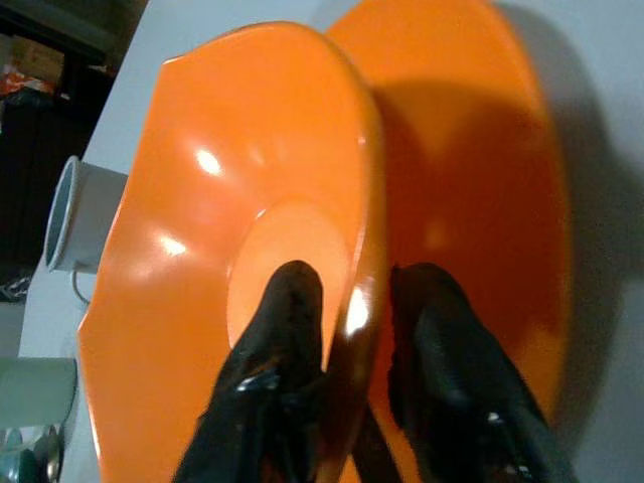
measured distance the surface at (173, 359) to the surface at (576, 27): 205 millimetres
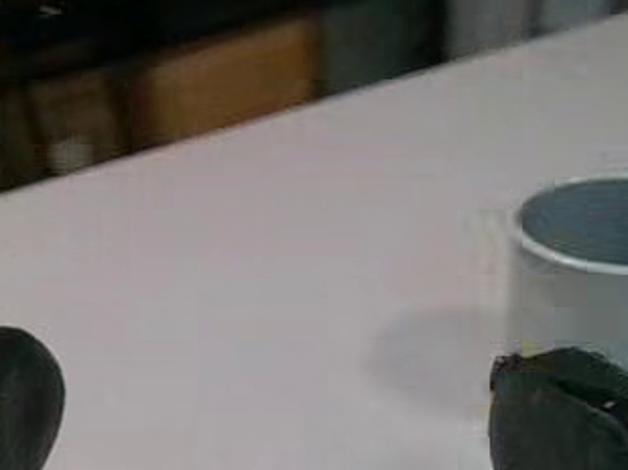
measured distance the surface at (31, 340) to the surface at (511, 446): 58 millimetres
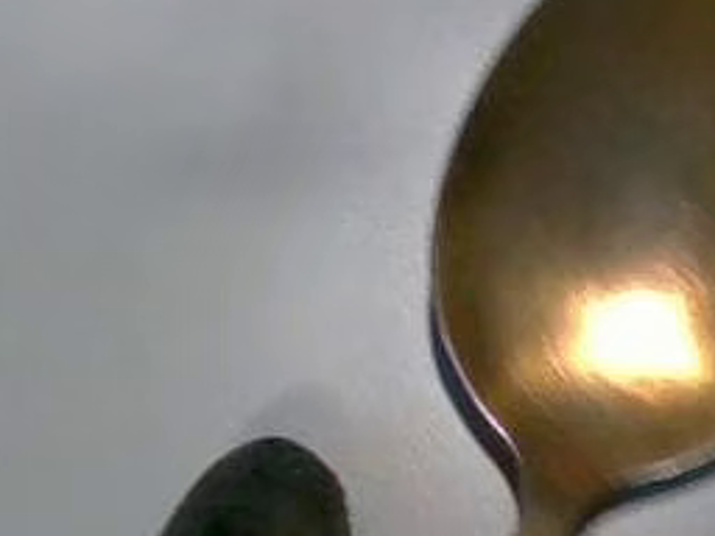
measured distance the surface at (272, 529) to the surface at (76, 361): 38 millimetres
